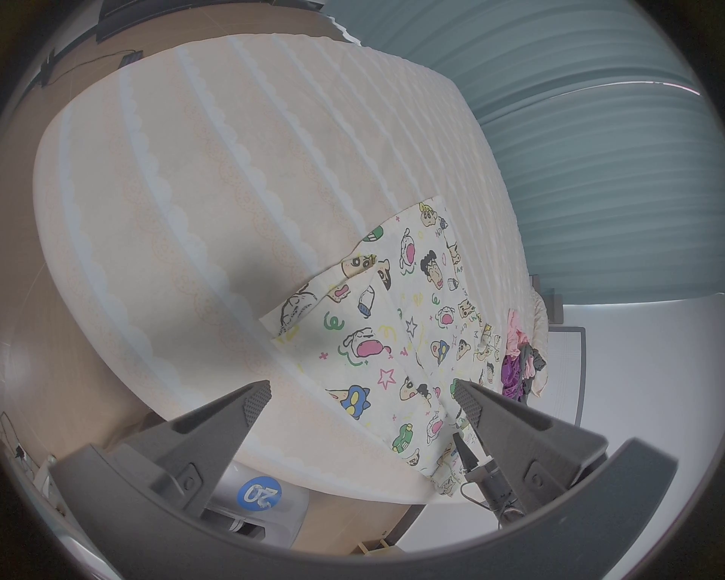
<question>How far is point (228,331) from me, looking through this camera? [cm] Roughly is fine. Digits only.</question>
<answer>13</answer>
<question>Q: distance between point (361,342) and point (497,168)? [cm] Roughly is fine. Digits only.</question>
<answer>122</answer>
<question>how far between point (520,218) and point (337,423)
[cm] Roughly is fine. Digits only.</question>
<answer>177</answer>
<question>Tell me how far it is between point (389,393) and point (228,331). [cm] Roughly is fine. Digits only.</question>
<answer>18</answer>
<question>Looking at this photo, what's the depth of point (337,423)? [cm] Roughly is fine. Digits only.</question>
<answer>18</answer>
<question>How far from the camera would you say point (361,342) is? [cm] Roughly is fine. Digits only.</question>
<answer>19</answer>
